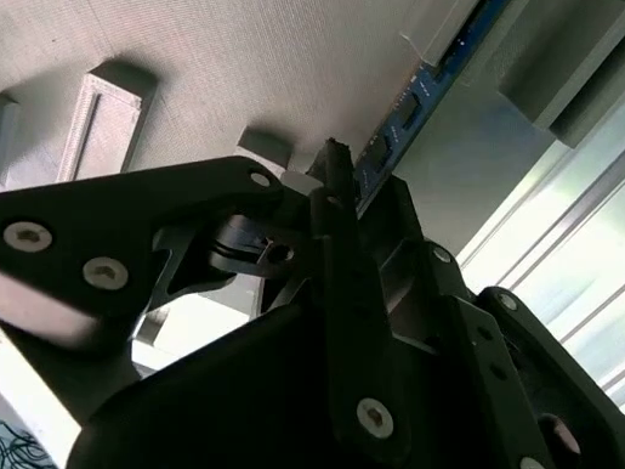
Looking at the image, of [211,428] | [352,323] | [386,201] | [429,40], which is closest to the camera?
[211,428]

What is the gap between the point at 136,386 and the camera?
6.6 centimetres

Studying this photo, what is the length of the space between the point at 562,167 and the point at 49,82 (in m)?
0.172

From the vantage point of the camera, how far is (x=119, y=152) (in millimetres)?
152

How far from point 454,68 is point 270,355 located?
8.4 cm

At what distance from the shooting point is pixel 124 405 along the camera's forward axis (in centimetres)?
6.2

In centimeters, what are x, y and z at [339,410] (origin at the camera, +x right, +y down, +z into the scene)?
(0.4, 2.4, 6.7)

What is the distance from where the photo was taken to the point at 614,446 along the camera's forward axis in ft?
0.282

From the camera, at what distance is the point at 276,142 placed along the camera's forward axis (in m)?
0.156

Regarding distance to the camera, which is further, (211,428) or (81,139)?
(81,139)

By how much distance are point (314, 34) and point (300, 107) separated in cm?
2.2

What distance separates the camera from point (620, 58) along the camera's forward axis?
116 millimetres

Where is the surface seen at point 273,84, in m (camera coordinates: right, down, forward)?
(-0.012, -0.046, 0.146)

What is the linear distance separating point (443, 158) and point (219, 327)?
0.401 ft

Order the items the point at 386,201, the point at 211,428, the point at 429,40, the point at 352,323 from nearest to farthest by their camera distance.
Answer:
the point at 211,428 → the point at 352,323 → the point at 429,40 → the point at 386,201

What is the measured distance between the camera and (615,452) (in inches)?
3.34

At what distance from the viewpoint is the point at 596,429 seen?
0.091 metres

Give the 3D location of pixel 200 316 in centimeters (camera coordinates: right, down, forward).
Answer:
(-4.9, 3.6, 21.2)

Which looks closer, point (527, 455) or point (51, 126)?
point (527, 455)

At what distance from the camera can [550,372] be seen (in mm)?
104

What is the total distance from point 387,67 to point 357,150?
0.028 m

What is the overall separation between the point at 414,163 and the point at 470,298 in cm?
5.7
